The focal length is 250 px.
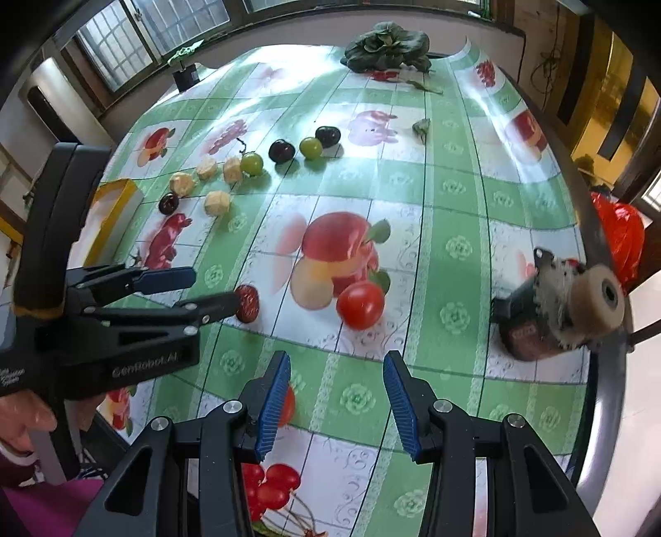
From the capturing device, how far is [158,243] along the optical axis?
24.9cm

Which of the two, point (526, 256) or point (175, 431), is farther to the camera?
point (526, 256)

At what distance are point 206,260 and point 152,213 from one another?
0.161 metres

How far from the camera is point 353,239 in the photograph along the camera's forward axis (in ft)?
0.666

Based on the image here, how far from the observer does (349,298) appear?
0.531 feet

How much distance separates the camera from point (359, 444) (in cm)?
14.6

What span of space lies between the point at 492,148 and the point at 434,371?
0.259 metres

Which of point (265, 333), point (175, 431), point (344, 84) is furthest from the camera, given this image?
point (344, 84)

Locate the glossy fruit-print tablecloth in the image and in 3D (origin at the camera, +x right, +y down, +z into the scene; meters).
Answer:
[454, 198], at (0.111, -0.086, 0.202)

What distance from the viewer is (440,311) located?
0.169 meters

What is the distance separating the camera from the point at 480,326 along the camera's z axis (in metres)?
0.160

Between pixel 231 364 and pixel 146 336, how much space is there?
95 mm

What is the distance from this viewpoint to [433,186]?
8.30 inches

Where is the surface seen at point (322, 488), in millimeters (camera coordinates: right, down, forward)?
(-7, 133, 136)

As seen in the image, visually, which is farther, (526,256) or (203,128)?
(203,128)

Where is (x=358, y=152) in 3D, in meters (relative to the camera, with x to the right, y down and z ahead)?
(0.028, -0.151, 0.243)

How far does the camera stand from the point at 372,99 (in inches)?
11.39

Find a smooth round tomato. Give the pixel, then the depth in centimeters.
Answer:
(360, 305), 15.7 centimeters

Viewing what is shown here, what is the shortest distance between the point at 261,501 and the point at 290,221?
233 millimetres
